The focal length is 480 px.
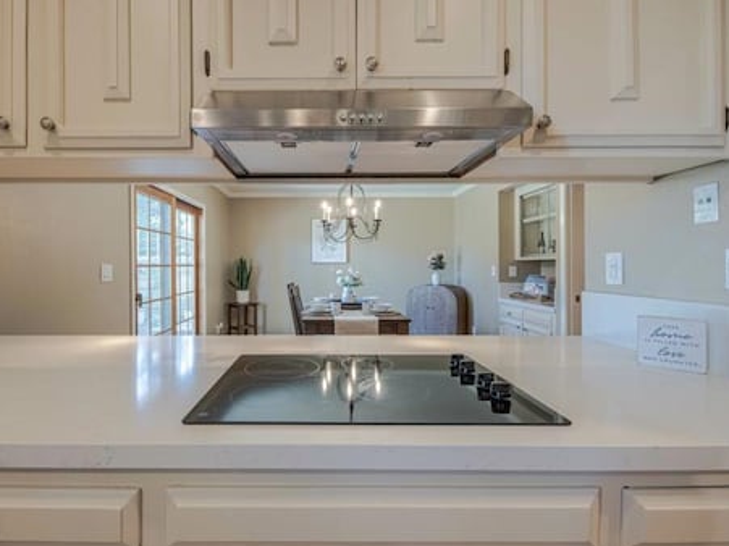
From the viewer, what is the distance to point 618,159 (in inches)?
50.8

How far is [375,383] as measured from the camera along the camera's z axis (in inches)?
46.6

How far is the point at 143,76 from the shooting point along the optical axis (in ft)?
3.68

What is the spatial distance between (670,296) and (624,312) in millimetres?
196

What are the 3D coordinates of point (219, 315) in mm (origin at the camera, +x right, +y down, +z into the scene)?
(-2013, 588, 6423)

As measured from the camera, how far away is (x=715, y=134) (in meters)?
1.25

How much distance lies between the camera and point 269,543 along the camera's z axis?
77 centimetres

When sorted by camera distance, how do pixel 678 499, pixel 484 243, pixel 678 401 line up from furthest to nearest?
pixel 484 243
pixel 678 401
pixel 678 499

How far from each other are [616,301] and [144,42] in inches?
64.3

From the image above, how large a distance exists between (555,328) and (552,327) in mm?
105

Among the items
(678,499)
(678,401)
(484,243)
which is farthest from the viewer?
(484,243)

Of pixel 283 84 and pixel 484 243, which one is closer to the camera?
pixel 283 84

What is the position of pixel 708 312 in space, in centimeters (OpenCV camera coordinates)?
(88, 10, 136)

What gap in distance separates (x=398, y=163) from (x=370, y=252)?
5.82m

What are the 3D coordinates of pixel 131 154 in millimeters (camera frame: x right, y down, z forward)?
(-582, -296, 1143)

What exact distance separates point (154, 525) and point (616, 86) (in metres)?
1.36

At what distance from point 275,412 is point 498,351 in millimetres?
942

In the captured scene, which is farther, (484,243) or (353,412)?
(484,243)

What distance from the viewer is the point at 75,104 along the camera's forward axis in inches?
43.5

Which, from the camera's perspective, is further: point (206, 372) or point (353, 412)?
point (206, 372)

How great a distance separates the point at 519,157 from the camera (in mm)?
1273

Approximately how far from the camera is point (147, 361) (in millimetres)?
1358

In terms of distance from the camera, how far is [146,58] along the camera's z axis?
3.68ft
